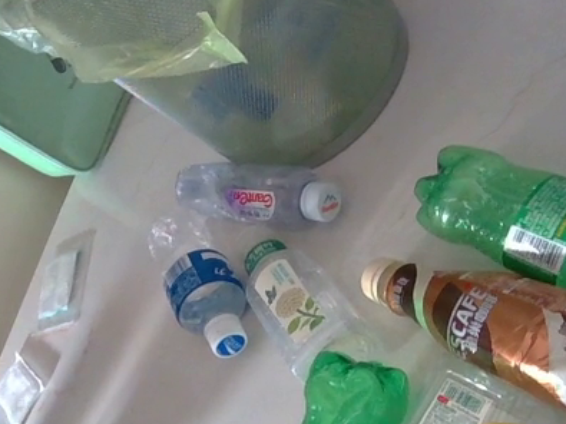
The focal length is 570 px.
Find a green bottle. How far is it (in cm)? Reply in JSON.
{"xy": [556, 229], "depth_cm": 29.5}
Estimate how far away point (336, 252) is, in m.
0.460
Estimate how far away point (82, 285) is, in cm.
70.7
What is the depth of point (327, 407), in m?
0.339
